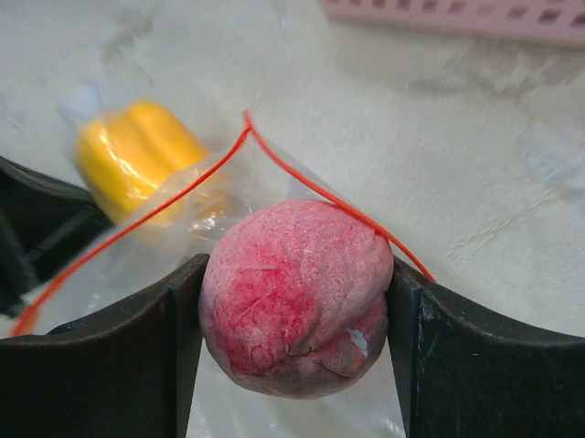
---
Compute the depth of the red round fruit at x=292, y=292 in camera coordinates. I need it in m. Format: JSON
{"value_m": 0.105}
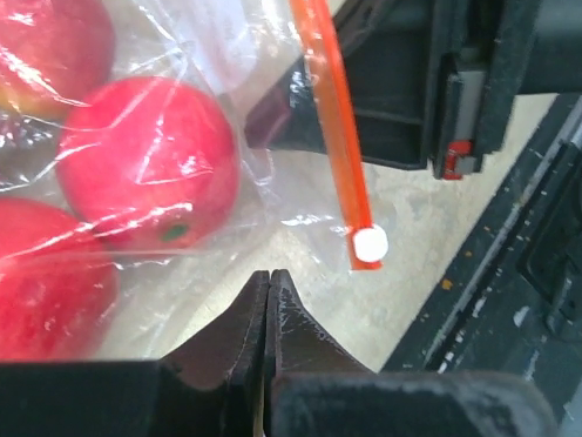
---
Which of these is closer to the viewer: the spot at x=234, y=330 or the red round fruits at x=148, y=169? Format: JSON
{"value": "spot at x=234, y=330"}
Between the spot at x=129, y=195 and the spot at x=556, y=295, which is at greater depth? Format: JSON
{"value": "spot at x=556, y=295"}
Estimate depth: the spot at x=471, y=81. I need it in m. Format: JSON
{"value_m": 0.147}
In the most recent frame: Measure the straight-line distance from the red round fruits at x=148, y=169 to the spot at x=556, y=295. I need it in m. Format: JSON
{"value_m": 0.322}
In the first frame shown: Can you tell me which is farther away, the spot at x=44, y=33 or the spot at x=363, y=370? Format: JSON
{"value": "spot at x=44, y=33"}
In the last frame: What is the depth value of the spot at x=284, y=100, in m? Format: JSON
{"value_m": 0.185}
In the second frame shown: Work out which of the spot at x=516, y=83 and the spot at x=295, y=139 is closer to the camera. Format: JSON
{"value": "spot at x=516, y=83"}
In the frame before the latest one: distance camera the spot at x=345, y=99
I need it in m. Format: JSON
{"value_m": 0.232}
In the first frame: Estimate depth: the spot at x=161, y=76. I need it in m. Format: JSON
{"value_m": 0.287}
